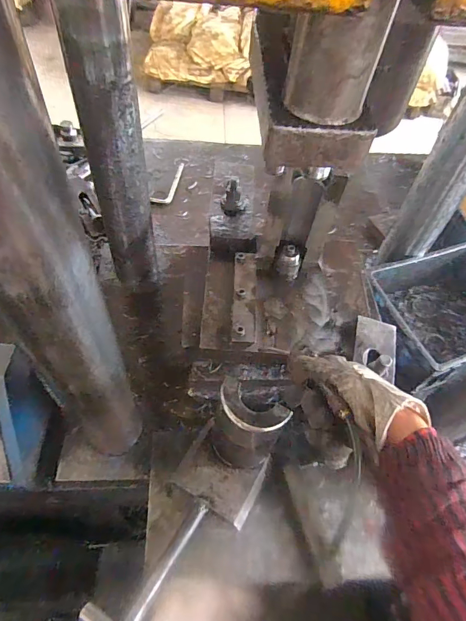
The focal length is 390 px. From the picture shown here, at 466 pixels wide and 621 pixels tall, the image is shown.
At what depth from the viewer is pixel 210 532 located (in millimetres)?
682

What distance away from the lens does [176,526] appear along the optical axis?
0.675m

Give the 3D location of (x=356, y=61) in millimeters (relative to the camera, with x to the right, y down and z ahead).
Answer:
(65, -131, 207)

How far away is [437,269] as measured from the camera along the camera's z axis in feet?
3.371

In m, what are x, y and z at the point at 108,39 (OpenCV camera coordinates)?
(-0.184, -0.399, 0.579)

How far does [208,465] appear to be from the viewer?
713 mm

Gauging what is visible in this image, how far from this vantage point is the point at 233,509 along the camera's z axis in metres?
0.679

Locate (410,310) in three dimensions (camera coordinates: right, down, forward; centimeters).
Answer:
(46.2, 0.1, 102.5)

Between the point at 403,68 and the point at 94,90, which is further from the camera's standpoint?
the point at 94,90

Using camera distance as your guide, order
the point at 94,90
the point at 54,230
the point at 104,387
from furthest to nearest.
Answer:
the point at 94,90 → the point at 104,387 → the point at 54,230

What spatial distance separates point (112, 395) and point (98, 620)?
12.73 inches

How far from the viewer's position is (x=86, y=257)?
0.372m

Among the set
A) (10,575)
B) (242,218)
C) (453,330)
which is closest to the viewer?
(242,218)

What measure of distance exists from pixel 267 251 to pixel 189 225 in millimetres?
621

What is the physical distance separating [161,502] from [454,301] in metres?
0.857

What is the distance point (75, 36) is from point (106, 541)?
1.557m

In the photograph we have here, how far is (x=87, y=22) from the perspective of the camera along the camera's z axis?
0.560 meters

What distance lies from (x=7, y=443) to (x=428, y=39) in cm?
81.8

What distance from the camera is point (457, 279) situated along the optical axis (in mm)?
1026

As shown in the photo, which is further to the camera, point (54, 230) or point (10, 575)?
point (10, 575)

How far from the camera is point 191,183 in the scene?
137.1 centimetres

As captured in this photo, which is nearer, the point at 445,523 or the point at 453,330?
the point at 445,523

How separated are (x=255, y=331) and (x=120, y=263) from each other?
44.9cm
